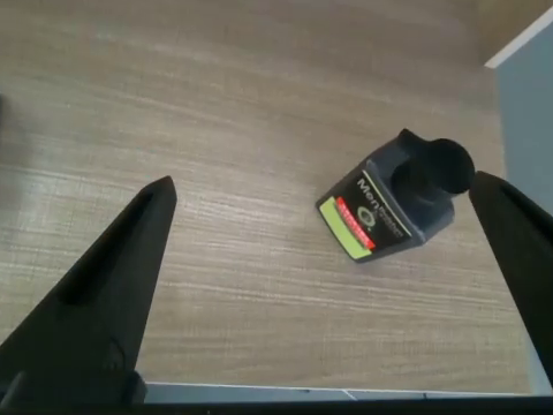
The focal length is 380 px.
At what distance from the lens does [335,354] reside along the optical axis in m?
0.29

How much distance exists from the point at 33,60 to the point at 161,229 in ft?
0.89

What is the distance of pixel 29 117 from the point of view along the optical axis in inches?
11.18

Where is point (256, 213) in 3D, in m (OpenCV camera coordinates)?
(-0.016, 0.005, 0.305)

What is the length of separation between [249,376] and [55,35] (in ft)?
1.00

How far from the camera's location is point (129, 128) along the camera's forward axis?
0.30 m

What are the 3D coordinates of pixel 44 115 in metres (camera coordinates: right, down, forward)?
(-0.173, -0.068, 0.287)

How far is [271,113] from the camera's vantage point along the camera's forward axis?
1.100ft

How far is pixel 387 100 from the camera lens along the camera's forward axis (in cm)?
37.3

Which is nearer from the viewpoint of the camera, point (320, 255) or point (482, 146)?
point (320, 255)

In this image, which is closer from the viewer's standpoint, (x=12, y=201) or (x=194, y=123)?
(x=12, y=201)

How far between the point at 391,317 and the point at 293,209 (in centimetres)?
12.2

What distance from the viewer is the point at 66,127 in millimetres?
288

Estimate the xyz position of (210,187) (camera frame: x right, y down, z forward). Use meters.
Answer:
(-0.052, -0.016, 0.302)

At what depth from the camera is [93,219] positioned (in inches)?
10.81

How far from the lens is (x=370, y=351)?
0.30m

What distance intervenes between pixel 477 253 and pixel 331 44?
0.816 ft

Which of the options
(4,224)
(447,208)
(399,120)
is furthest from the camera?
(399,120)

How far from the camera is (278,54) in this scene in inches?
13.98

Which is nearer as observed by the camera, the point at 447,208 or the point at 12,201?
the point at 447,208

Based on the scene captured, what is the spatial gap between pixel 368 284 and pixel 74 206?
9.18 inches

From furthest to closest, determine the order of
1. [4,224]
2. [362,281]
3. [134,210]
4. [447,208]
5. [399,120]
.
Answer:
[399,120], [362,281], [4,224], [447,208], [134,210]

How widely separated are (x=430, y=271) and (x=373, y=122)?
14.8 centimetres
